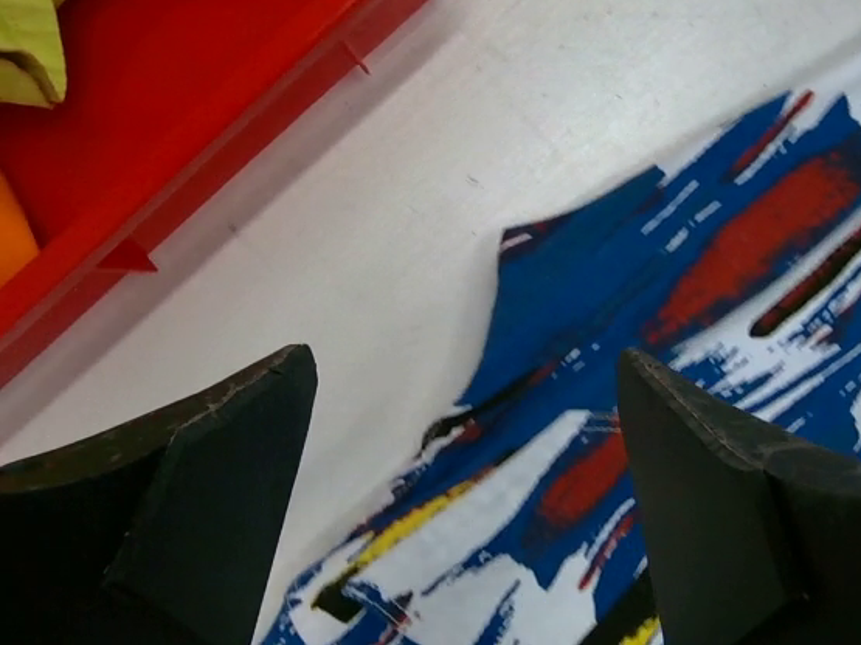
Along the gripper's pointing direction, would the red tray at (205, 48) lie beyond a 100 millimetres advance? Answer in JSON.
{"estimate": true}
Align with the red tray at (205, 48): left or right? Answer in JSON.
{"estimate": "left"}
